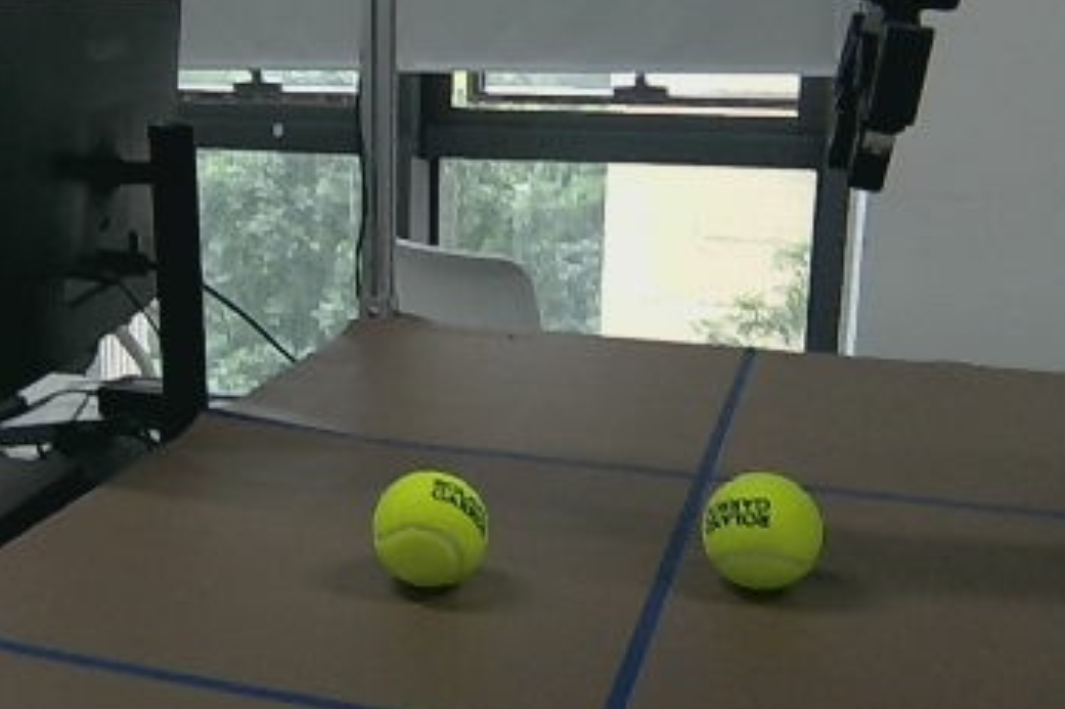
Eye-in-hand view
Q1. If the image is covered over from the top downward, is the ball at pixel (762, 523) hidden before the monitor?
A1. no

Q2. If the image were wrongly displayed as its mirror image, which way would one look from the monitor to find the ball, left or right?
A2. left

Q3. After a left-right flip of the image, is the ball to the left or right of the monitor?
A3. left

